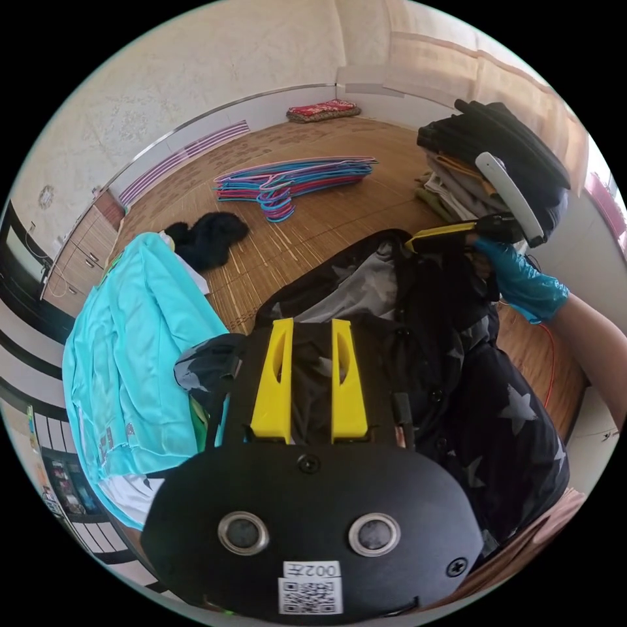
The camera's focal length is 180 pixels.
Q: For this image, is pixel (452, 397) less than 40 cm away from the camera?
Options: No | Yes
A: Yes
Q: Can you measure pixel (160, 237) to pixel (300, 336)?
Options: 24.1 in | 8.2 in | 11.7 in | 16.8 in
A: 16.8 in
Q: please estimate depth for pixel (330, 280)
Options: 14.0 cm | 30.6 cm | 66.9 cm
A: 30.6 cm
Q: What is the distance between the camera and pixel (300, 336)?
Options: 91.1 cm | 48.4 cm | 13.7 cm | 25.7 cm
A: 25.7 cm
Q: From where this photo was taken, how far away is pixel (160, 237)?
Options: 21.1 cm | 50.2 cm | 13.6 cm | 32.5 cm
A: 32.5 cm
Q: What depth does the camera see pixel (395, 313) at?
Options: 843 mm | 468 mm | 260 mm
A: 260 mm
